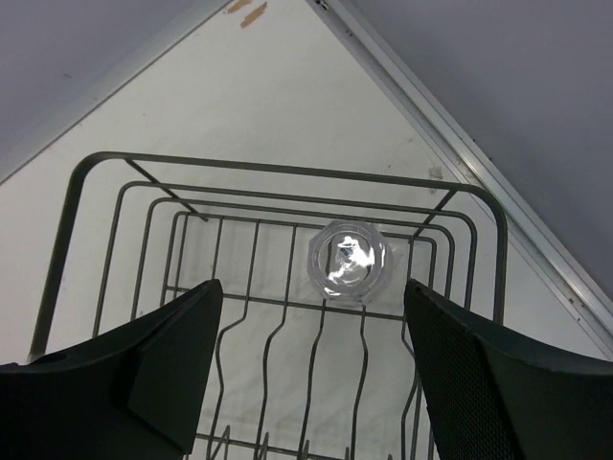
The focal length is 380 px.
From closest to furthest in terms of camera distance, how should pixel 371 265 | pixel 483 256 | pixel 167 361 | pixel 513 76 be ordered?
pixel 167 361
pixel 371 265
pixel 513 76
pixel 483 256

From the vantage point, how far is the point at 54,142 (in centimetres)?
36.0

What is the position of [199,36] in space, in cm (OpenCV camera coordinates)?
(-10.7, -18.6, 35.0)

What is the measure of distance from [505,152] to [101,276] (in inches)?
14.36

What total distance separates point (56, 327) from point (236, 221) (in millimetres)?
191

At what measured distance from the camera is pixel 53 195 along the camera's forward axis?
34.9cm

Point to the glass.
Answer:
(348, 261)

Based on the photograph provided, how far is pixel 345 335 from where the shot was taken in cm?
30.3

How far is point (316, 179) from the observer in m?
0.32

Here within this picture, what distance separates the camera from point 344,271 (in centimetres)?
21.9

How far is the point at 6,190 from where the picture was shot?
1.168 feet

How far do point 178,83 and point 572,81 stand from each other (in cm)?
30.9

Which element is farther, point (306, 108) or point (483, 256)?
point (306, 108)

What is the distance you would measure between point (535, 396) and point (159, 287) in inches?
12.57

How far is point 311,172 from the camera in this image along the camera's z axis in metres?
0.21

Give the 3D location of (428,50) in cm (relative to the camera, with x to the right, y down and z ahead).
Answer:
(10.0, -16.2, 32.6)

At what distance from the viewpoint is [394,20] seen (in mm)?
336

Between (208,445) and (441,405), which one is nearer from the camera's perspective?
(441,405)
